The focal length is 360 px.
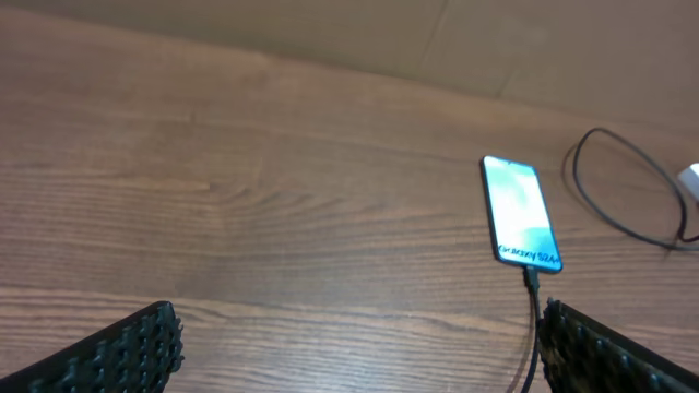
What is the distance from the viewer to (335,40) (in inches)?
20.43

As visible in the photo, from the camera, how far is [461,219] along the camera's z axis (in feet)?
1.324

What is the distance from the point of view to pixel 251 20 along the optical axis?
496 mm

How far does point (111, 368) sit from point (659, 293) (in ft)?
1.715

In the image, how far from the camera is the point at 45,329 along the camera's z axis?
25.5 centimetres

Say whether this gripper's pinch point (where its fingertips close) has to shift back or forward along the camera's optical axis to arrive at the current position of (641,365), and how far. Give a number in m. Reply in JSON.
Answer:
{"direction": "back", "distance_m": 0.034}

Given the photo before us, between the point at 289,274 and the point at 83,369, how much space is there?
259 millimetres

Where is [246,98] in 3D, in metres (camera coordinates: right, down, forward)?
(-0.133, -0.126, 0.453)

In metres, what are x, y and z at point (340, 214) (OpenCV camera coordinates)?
(-0.011, 0.018, 0.373)

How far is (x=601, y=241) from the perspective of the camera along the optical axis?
16.95 inches

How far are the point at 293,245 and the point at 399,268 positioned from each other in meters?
0.106

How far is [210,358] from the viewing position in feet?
0.872

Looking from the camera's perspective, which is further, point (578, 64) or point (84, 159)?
point (578, 64)

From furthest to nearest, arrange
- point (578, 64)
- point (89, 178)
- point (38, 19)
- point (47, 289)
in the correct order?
point (578, 64) > point (38, 19) > point (89, 178) > point (47, 289)

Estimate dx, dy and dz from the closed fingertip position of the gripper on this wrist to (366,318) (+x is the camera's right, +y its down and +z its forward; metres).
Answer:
(0.015, 0.072, 0.216)

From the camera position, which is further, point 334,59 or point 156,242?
point 334,59

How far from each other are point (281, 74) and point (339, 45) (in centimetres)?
9.9

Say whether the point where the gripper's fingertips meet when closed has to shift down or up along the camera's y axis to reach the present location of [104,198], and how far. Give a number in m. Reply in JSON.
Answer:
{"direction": "up", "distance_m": 0.033}

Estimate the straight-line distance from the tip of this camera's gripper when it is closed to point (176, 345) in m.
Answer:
0.047

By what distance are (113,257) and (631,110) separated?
795 millimetres

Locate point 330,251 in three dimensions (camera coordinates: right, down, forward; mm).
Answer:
(-19, 53, 344)

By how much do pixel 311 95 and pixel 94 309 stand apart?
34.4 centimetres

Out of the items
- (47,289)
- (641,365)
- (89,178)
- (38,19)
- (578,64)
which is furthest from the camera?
(578,64)

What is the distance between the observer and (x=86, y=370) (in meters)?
0.065

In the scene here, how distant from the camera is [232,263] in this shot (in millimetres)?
315

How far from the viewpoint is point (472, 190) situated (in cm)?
43.8

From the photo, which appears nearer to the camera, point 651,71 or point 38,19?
point 38,19
